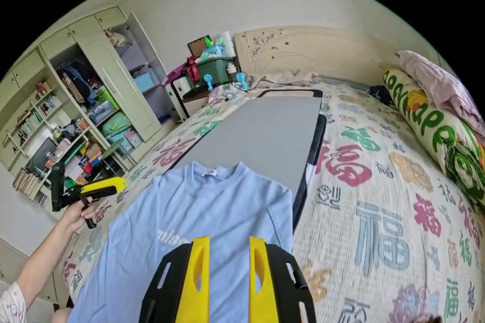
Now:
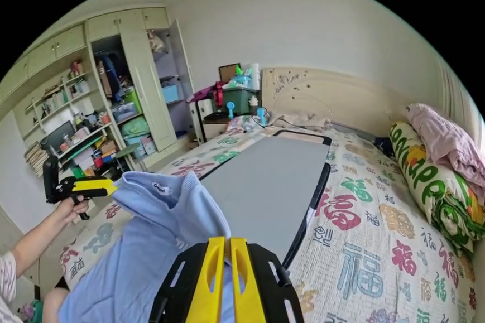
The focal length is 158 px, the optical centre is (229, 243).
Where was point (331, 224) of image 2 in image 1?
[338, 180]
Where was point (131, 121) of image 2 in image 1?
[110, 119]
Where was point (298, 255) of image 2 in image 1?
[301, 224]
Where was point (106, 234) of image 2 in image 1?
[97, 239]
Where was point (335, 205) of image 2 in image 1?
[338, 157]
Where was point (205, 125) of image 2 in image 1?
[185, 104]
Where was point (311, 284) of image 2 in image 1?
[320, 262]
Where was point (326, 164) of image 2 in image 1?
[321, 116]
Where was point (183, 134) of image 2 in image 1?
[167, 118]
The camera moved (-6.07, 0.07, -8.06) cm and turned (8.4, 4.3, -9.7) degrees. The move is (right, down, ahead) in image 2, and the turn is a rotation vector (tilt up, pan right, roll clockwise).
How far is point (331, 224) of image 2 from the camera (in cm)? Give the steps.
In image 1: (338, 180)
Lens distortion: too large to triangulate
Estimated depth: about 44.5 cm
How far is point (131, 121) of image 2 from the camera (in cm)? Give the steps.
In image 1: (110, 119)
Lens distortion: too large to triangulate
Estimated depth: about 169.4 cm
